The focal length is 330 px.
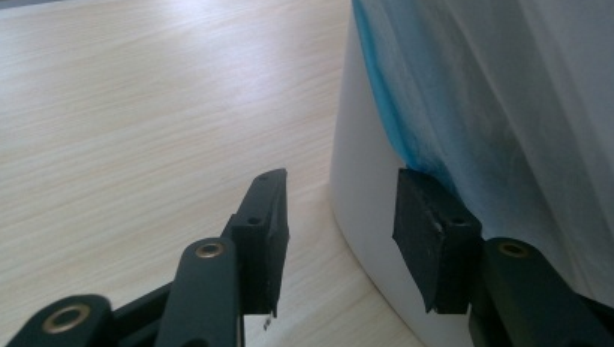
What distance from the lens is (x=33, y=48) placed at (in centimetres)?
29.4

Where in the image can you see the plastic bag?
(503, 91)

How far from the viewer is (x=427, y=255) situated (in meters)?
0.080

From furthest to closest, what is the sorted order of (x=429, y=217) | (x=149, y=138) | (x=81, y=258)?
(x=149, y=138) > (x=81, y=258) > (x=429, y=217)

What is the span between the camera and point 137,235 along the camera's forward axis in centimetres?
20.3

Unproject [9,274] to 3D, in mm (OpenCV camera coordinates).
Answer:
(-169, 58, 186)

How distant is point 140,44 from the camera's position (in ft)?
1.013

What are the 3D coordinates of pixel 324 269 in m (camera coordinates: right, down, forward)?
(0.011, 0.060, 0.203)

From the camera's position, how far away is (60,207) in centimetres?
20.8

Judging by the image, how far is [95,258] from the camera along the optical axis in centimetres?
19.4

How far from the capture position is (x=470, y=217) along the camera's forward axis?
7.3 centimetres

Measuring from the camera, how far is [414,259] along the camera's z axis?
8.8 centimetres

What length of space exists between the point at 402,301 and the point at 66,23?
38.9 centimetres

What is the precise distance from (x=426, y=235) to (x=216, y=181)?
0.173 metres

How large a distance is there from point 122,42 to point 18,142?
131 millimetres

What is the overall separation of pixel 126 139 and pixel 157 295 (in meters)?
0.204

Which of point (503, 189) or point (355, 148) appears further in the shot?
point (355, 148)

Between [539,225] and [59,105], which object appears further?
[59,105]
